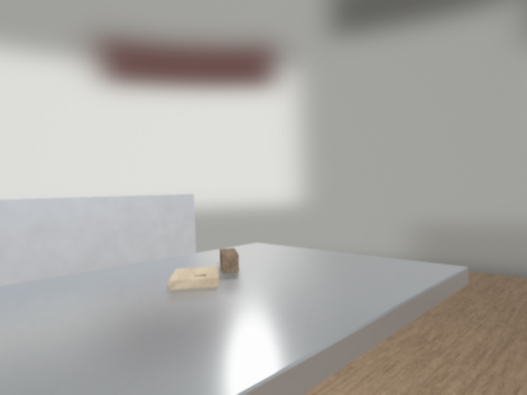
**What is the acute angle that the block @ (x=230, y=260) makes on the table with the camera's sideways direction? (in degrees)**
79

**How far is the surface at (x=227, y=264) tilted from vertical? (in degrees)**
0

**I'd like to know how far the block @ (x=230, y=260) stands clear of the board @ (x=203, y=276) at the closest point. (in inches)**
0.3

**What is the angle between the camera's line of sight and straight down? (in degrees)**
89

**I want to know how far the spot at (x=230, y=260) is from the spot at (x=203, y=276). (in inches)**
3.4

